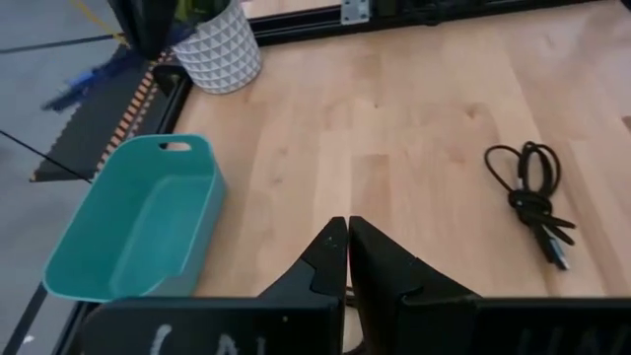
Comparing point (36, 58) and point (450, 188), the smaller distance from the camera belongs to point (450, 188).
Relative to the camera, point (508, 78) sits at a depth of 45.3 cm.
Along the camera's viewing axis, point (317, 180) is 41.8 cm out.
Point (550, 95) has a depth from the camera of 42.2 cm.
